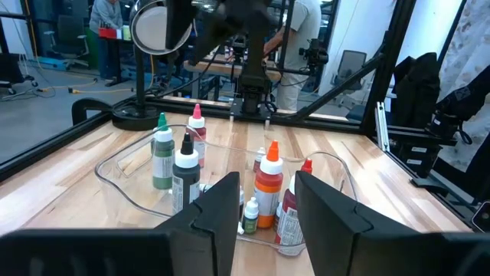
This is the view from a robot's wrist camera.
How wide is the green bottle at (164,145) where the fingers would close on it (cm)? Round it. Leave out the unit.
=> 3
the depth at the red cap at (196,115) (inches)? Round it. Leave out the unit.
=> 17
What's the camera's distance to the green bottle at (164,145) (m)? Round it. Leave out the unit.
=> 0.37
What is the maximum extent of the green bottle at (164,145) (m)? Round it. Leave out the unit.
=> 0.12
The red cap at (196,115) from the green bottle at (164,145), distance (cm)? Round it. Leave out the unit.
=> 9
